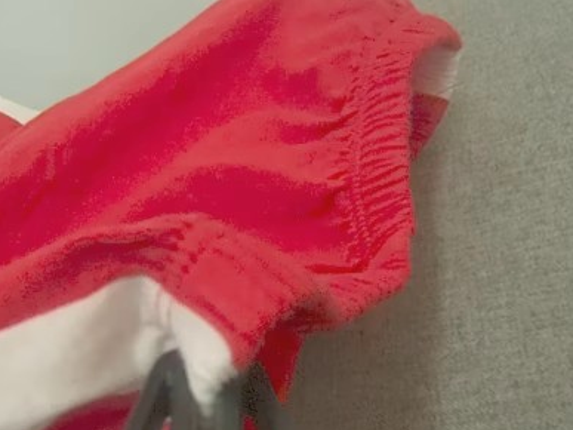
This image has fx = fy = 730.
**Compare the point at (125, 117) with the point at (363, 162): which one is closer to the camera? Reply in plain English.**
Looking at the point at (125, 117) and the point at (363, 162), the camera sits closer to the point at (363, 162).

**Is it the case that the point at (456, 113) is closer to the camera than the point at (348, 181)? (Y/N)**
N.

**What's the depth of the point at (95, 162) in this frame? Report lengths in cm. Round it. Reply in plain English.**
The point at (95, 162) appears at a camera distance of 23 centimeters.

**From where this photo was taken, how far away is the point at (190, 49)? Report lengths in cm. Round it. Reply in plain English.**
From the look of it, the point at (190, 49) is 23 centimeters from the camera.

